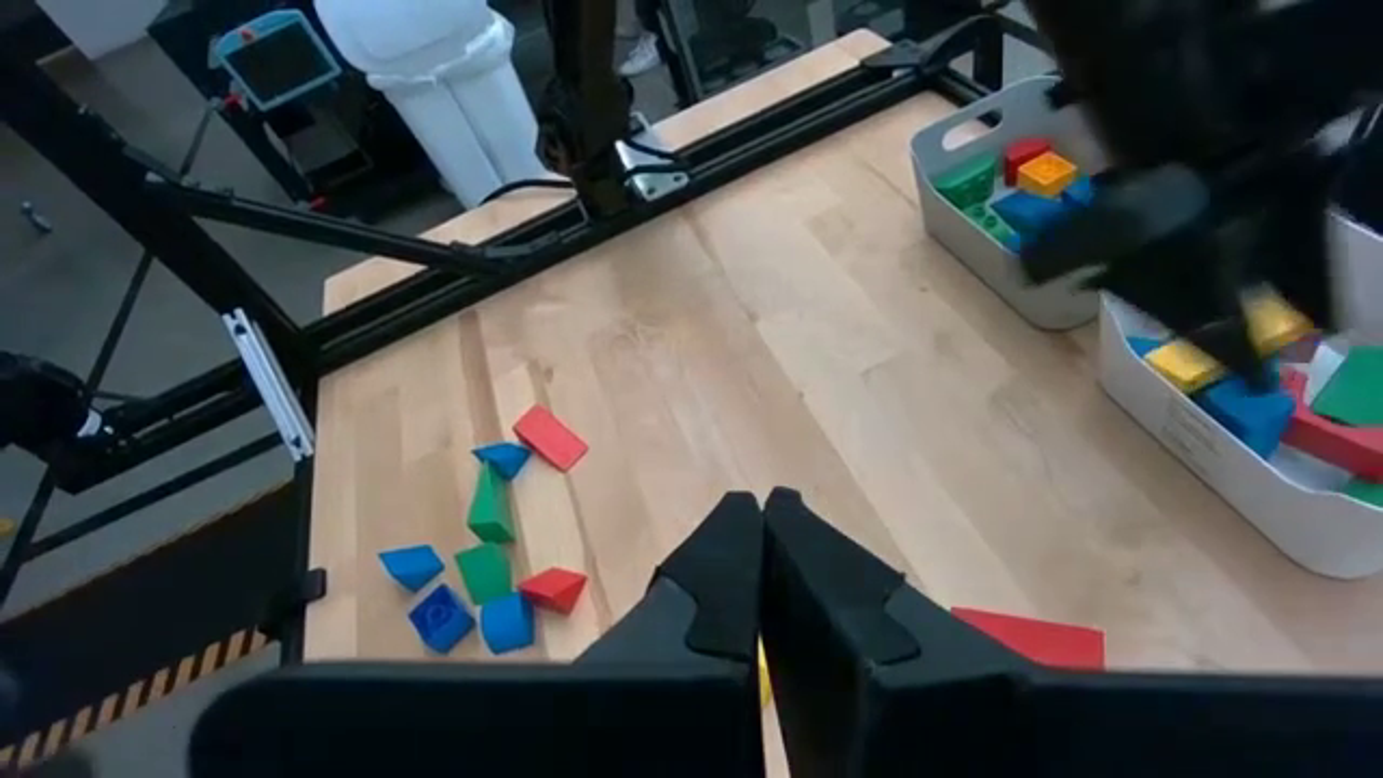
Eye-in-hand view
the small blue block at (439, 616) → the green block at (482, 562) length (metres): 0.045
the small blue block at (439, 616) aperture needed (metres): 0.035
